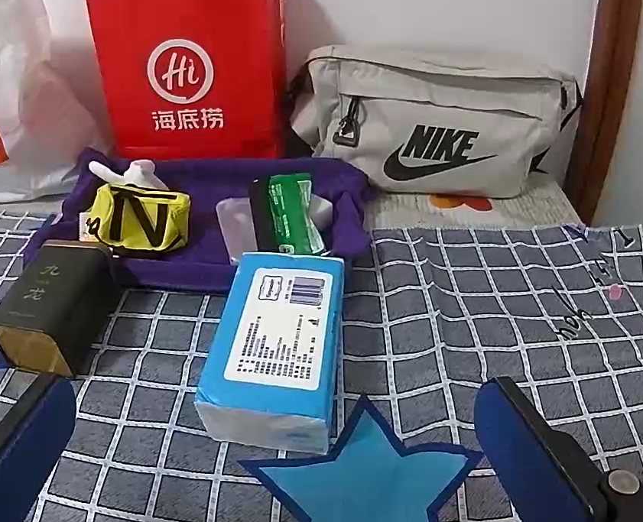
Along the camera's viewing axis, the surface at <40, 136> is 50.3cm out.
Along the camera's viewing axis, the blue tissue pack at <276, 348> is 32.6cm out.
The distance from the camera to the surface at <104, 222> is 44.0cm.
